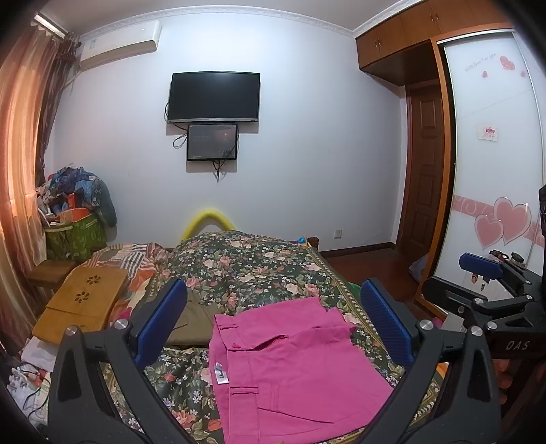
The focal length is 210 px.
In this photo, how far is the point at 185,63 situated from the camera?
128.2 centimetres

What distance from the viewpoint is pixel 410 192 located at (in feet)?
6.638

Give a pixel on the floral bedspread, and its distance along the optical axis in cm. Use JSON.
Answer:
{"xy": [252, 266], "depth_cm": 81.2}

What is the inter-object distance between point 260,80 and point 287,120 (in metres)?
0.432

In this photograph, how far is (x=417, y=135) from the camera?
5.887 feet

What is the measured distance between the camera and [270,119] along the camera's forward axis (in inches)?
63.72

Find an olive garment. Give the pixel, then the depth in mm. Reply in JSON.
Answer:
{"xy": [194, 321], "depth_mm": 472}

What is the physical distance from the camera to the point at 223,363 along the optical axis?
12.70 inches

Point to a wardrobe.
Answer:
(491, 153)

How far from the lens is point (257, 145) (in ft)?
5.433

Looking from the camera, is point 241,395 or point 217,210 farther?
point 217,210

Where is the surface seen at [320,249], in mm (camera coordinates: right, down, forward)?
(480, 297, 2116)

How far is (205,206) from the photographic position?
1.677 metres

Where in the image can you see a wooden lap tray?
[82, 301]

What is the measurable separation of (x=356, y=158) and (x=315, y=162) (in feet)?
1.554

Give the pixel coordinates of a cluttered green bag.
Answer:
(74, 235)

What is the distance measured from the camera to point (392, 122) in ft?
6.370

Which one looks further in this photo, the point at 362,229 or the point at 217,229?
the point at 362,229

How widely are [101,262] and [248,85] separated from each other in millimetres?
1618

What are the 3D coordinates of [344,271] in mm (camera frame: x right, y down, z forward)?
(680, 486, 1909)

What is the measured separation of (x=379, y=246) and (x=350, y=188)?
0.913 m

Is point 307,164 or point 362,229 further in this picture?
point 362,229
